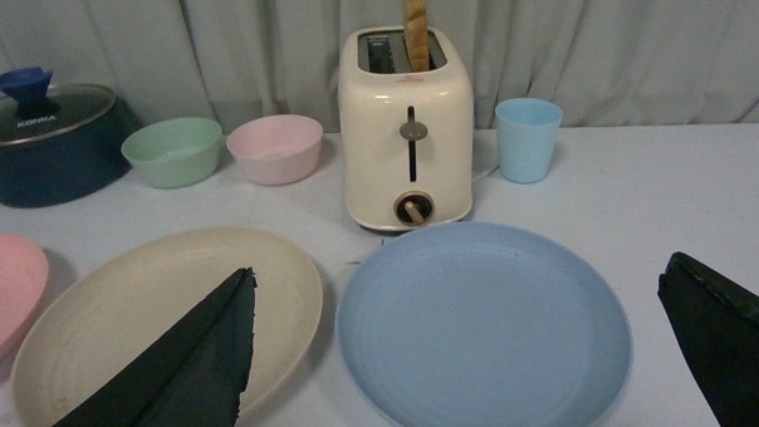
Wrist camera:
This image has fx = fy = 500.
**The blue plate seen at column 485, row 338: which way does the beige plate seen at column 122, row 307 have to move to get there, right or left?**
right

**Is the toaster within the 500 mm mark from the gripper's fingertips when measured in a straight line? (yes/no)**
yes

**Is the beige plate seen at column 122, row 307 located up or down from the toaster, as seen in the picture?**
down

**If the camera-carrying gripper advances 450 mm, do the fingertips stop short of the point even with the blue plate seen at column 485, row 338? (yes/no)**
no

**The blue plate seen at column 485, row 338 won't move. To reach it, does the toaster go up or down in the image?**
down

